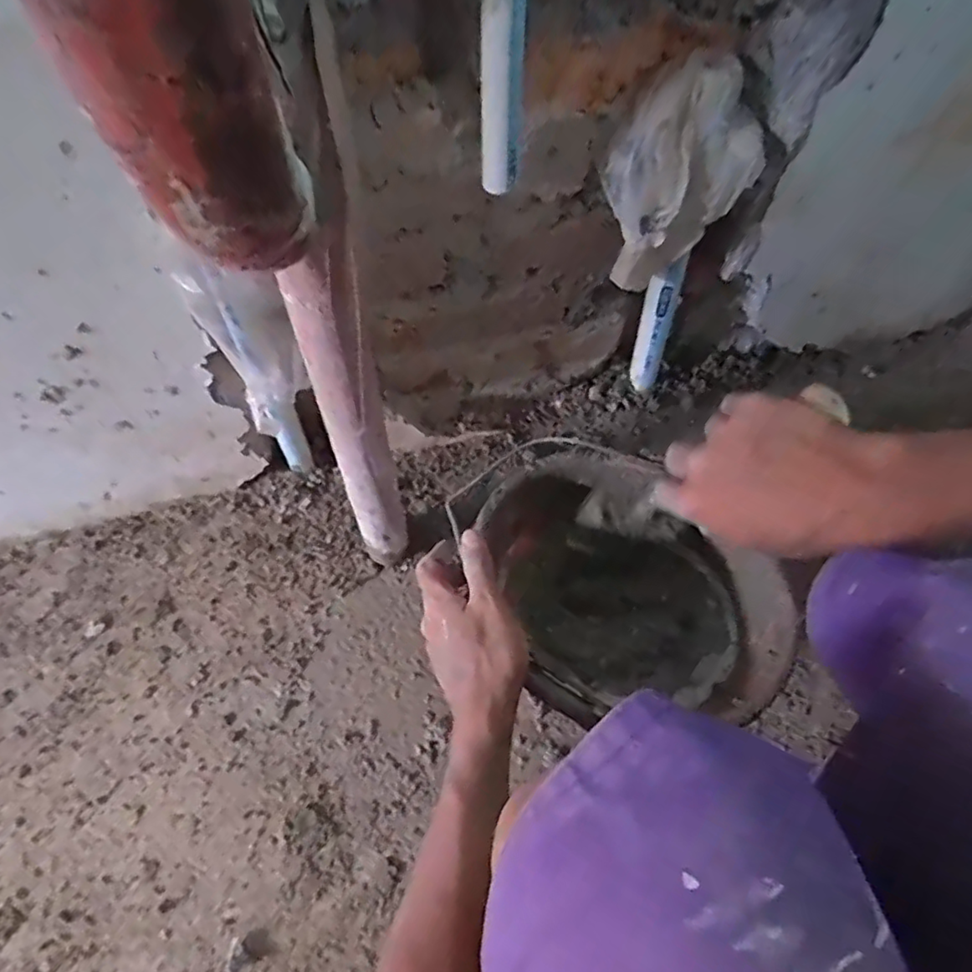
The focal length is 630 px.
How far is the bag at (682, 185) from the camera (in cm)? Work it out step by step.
Endpoints: (754, 115), (610, 278)
True size: about 18.3 cm
Size in the image = sqrt((754 - 610)^2 + (278 - 115)^2) = 217 px
Depth = focal length * true size / size in the image = 630 * 18.3 / 217 = 53.1 cm
